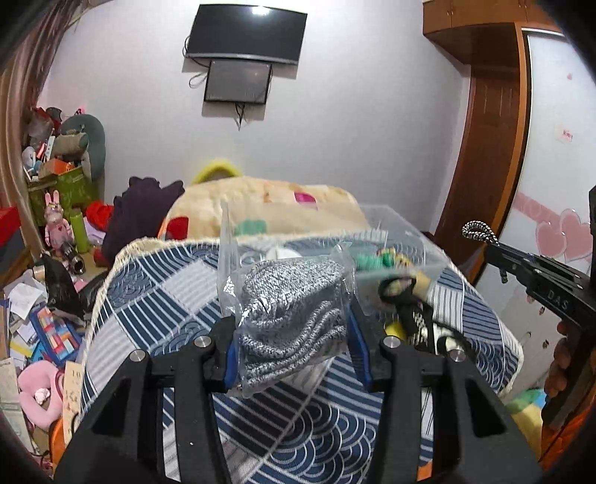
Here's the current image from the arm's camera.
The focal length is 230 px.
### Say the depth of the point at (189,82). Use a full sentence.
Along the camera's viewing axis, the point at (189,82) is 108.7 cm out.

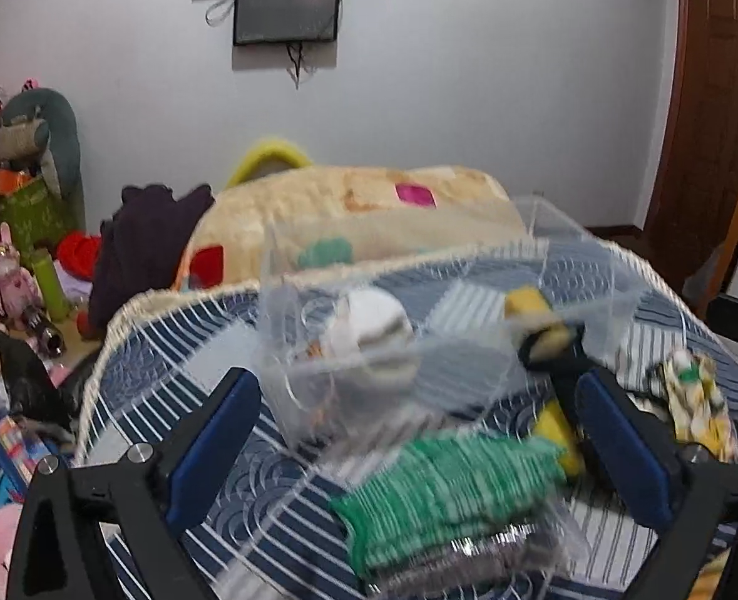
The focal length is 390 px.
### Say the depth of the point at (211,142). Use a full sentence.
Along the camera's viewing axis, the point at (211,142) is 138.2 cm out.

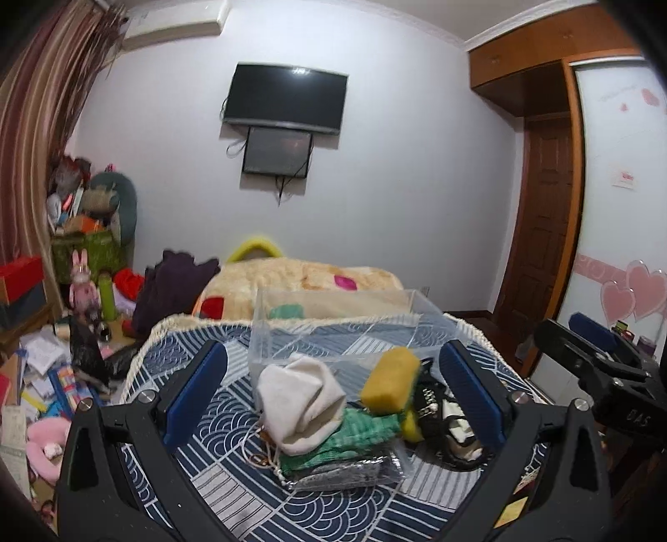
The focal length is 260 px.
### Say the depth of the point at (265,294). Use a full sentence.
Along the camera's viewing axis, the point at (265,294) is 36.2 cm out.

